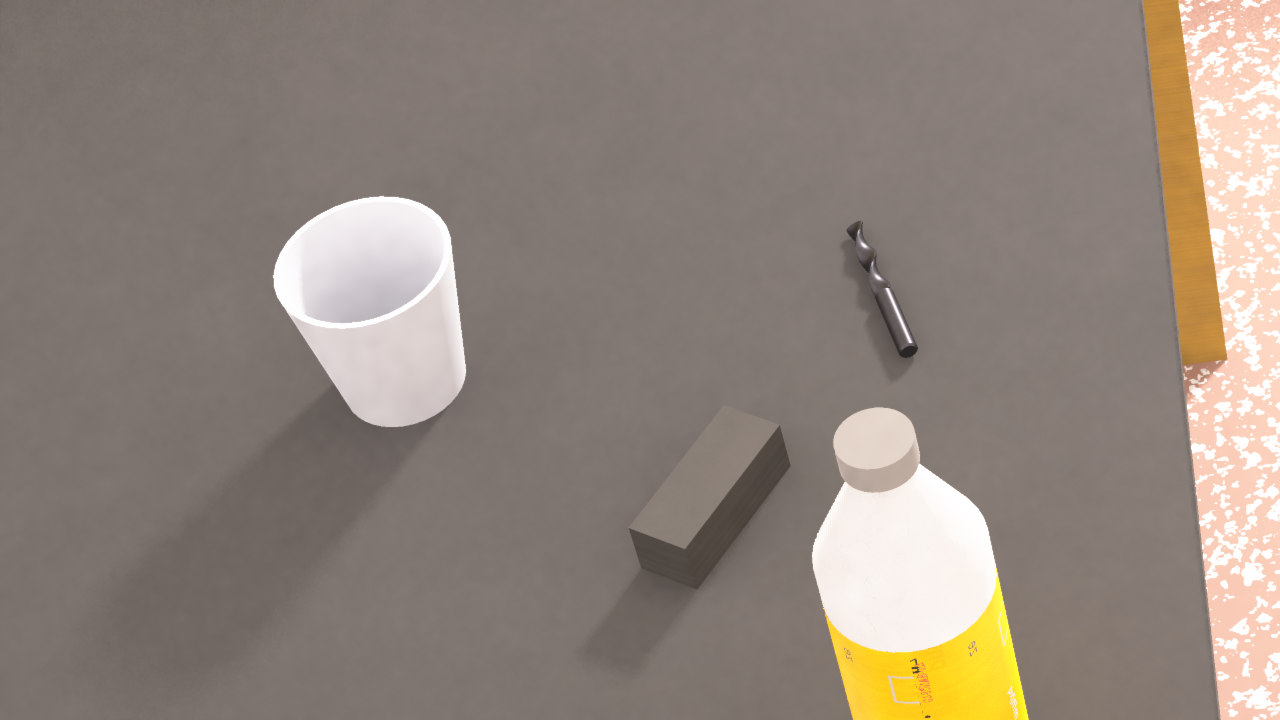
Question: Is it the bottle at pixel 911,586 or the cup at pixel 372,281 that's closer to the camera?
Answer: From the camera's viewpoint, the closer of the bottle at pixel 911,586 and the cup at pixel 372,281 is the bottle.

Question: So is the surface at 482,700 further from the camera than 2.4 m, would you say? (Y/N)
Answer: N.

Question: Distance, the cup at pixel 372,281 to the block at pixel 710,497?
Answer: The cup at pixel 372,281 and the block at pixel 710,497 are 0.22 m apart.

Question: From where this photo was taken, how far away is the block at pixel 710,497?
Answer: Looking through the camera, the block at pixel 710,497 is about 1.63 m away.

Question: How far is the surface at 12,406 from where the picture was taken?
Answer: The surface at 12,406 sits 1.80 m from the camera.

Question: Which sits further from the lens, the surface at 1015,719 or the surface at 308,129?
Answer: Comparing the surface at 308,129 with the surface at 1015,719, the object at greater depth is the surface at 308,129.

